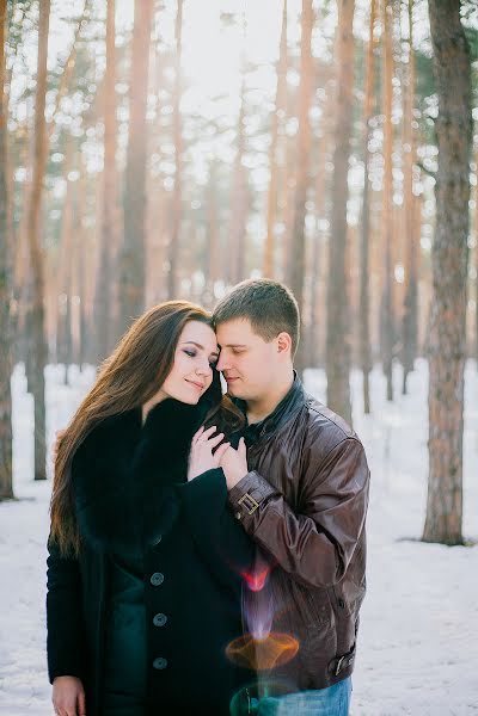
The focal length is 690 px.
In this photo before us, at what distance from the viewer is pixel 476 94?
1333 cm

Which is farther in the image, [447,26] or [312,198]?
[312,198]

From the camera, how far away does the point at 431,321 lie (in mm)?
7793

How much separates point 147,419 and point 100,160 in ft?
80.5

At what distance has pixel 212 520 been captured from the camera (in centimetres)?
226

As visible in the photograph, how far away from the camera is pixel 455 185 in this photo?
295 inches

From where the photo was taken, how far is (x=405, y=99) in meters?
19.3

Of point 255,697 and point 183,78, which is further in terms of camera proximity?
point 183,78

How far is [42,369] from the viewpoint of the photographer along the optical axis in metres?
11.5

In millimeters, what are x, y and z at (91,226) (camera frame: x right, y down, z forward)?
(-7692, -6883, 36094)

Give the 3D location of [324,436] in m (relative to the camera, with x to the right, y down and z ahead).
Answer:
(0.30, 0.27, 2.40)

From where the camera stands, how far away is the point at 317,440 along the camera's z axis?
240cm

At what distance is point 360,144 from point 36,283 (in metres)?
15.5

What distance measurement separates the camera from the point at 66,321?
99.0 feet

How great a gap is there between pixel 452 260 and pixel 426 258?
1308 inches

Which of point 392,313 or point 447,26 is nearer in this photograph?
point 447,26

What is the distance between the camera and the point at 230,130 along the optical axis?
78.7 ft

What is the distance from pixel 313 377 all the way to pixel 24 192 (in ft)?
42.2

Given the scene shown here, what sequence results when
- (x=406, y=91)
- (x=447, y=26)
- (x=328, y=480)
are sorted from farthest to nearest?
(x=406, y=91) → (x=447, y=26) → (x=328, y=480)

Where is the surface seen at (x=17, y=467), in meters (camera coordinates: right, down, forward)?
(-4.26, 2.10, 13.31)

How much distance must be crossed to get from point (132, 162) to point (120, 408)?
867cm

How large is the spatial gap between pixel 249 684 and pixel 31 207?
9.86m

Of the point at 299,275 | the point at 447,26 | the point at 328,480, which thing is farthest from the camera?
the point at 299,275
